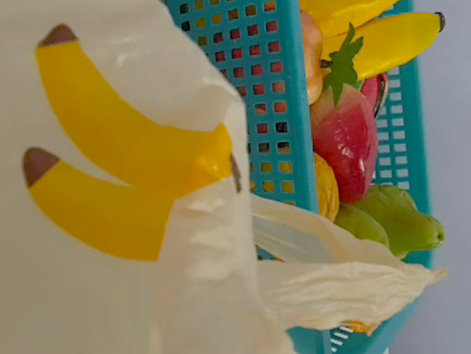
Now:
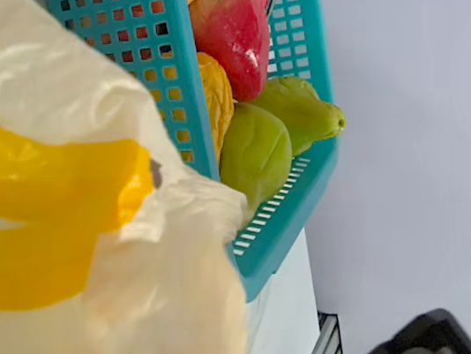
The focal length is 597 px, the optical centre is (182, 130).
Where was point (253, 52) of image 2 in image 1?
[361, 157]
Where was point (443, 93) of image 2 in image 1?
out of view
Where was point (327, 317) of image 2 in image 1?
out of view
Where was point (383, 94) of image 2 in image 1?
out of view
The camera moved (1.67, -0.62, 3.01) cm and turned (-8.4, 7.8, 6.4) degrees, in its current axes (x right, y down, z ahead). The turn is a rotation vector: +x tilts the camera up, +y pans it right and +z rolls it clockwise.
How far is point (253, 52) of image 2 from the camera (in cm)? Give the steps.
Same point in image 1: (361, 157)
Lens distortion: small, but non-square pixels can throw off triangulation
Estimated depth ~ 35.3 cm
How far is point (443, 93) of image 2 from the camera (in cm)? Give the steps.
Same point in image 1: out of view, so can't triangulate
Estimated depth ~ 71.6 cm
